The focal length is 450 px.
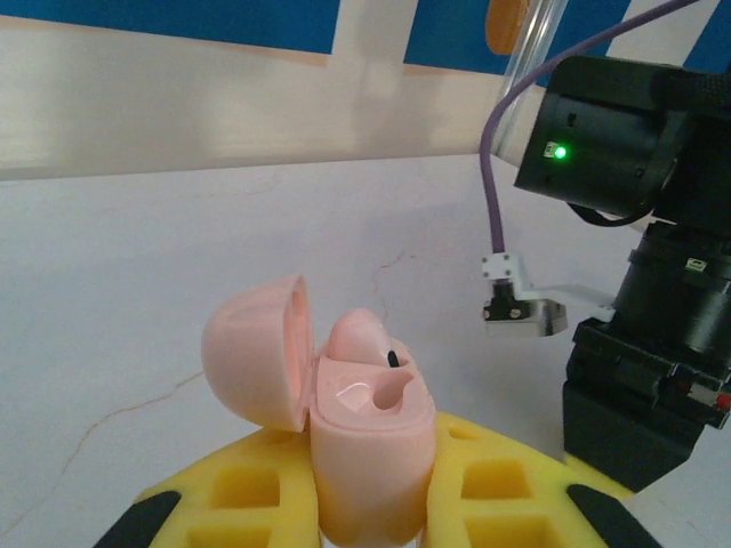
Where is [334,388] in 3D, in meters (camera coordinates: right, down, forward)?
(-0.005, 0.020, 0.077)

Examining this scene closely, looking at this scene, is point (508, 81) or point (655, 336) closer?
point (655, 336)

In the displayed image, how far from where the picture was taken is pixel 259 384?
0.220 feet

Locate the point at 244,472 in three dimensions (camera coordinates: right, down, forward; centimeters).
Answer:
(-1.9, 3.1, 6.9)

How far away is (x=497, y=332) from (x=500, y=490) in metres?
0.211

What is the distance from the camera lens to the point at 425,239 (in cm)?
47.9

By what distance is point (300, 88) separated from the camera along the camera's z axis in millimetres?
558

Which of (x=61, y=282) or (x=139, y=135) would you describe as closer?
(x=61, y=282)

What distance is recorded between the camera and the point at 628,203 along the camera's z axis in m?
0.206

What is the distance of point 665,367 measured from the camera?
197mm

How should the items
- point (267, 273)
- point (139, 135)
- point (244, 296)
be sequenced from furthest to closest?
point (139, 135) > point (267, 273) > point (244, 296)

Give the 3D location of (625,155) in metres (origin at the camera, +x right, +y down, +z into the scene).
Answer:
(0.116, -0.053, 0.199)

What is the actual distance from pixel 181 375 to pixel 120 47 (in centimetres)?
33.6

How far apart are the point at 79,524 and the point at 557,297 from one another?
261 mm

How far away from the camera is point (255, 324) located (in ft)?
0.222

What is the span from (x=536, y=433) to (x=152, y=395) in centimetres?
23.4

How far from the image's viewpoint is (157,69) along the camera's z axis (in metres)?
0.447

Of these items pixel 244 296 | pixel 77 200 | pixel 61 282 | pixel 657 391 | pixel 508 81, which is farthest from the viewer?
pixel 508 81

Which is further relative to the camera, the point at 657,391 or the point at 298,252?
the point at 298,252

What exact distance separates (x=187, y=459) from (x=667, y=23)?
31.38 inches

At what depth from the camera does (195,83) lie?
47.7 cm

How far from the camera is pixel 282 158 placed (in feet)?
1.946

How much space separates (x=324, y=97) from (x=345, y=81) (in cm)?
3.7
